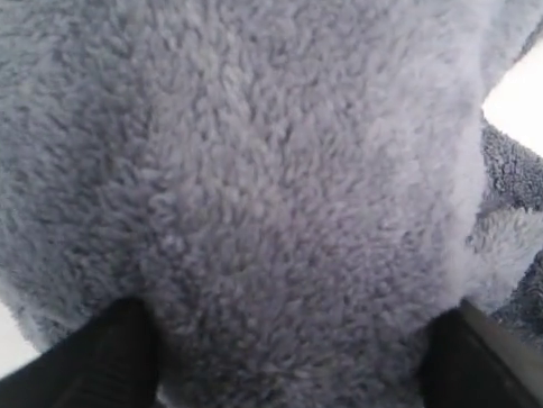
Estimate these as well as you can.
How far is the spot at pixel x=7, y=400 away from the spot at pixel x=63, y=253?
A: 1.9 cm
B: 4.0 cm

B

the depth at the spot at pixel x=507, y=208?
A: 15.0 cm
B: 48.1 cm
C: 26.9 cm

A

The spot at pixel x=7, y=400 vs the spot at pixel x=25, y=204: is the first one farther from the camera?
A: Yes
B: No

B

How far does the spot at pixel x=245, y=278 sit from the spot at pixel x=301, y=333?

1.4 cm.

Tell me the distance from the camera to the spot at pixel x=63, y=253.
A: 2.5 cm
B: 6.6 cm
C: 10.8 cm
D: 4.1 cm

C

